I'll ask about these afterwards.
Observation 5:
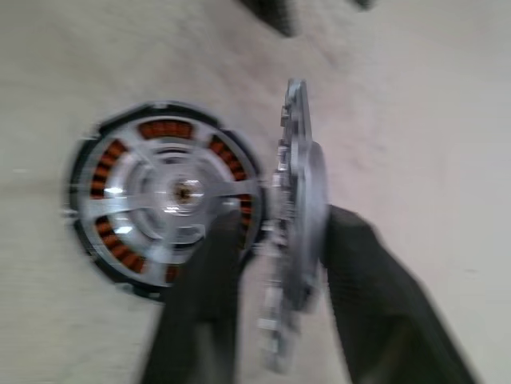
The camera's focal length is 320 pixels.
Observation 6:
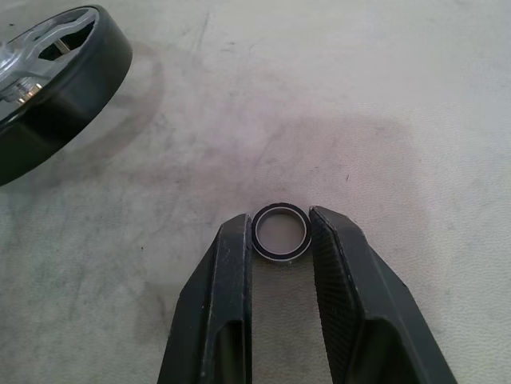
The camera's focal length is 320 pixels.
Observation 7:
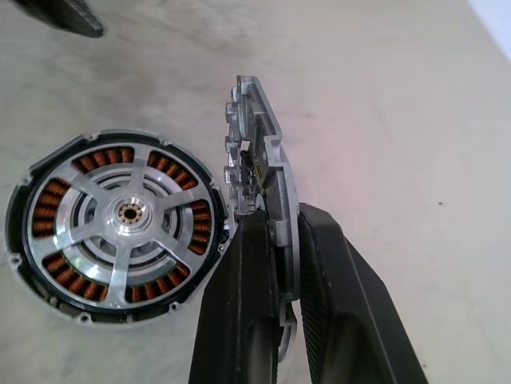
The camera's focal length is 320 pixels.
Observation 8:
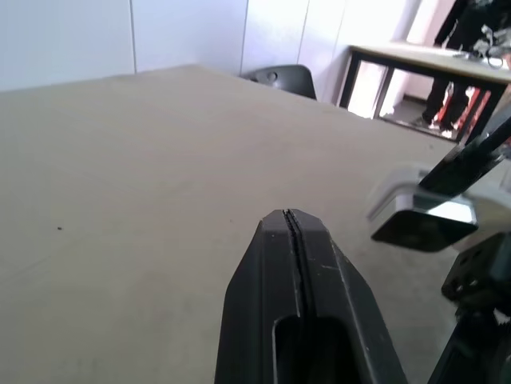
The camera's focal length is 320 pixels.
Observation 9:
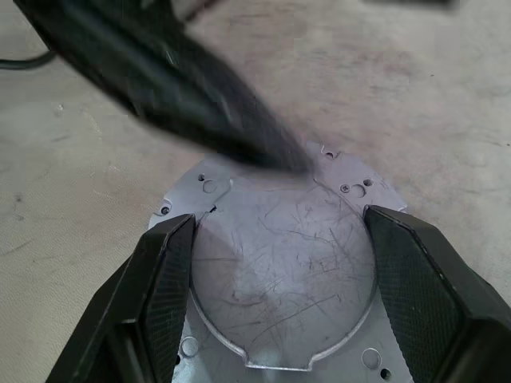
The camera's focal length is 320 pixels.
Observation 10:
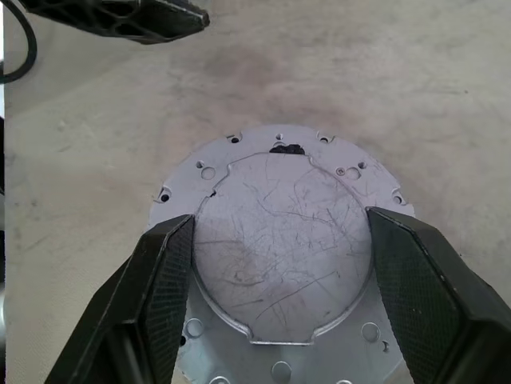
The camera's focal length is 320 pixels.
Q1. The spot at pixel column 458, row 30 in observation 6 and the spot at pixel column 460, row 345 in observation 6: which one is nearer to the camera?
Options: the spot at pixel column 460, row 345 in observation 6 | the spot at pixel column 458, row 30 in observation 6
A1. the spot at pixel column 460, row 345 in observation 6

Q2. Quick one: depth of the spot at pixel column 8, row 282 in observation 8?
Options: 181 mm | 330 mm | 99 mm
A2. 181 mm

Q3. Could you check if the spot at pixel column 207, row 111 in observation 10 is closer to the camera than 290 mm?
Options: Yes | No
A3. Yes

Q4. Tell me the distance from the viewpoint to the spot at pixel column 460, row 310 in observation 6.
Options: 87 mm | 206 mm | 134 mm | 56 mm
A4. 87 mm

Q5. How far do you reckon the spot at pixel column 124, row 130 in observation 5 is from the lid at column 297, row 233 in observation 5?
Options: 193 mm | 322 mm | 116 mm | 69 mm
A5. 116 mm

